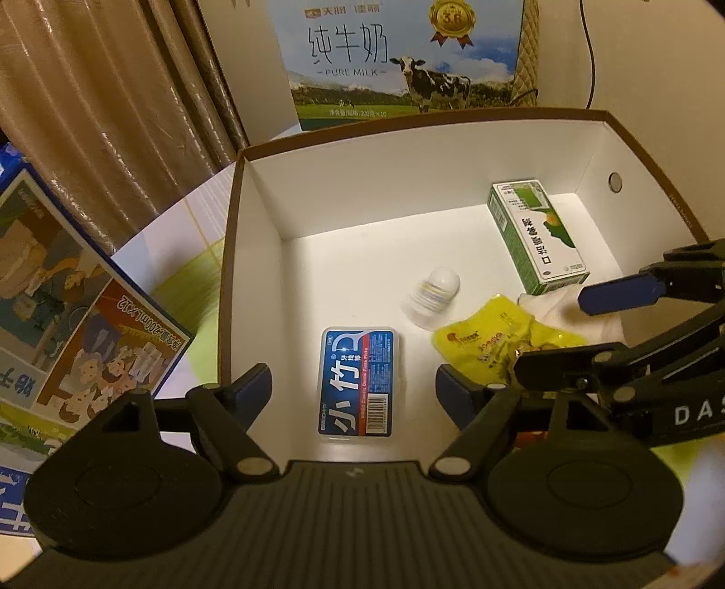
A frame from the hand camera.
1. Find the depth of the blue cartoon-printed case at (x=68, y=317).
Options: 9.1 cm | 16.0 cm | 3.0 cm | 5.2 cm
16.0 cm
2. Need depth of the yellow snack pouch at (x=490, y=340) from the camera.
Options: 23.8 cm | 5.6 cm | 11.5 cm | 49.1 cm
23.8 cm
3. What distance separates the small white bottle at (x=433, y=295) from the camera?
Options: 26.5 cm | 15.2 cm
26.5 cm
4. Any idea how wide the blue floss-pick case at (x=356, y=383) is?
Options: 5.2 cm | 20.1 cm | 8.1 cm | 12.8 cm
5.2 cm
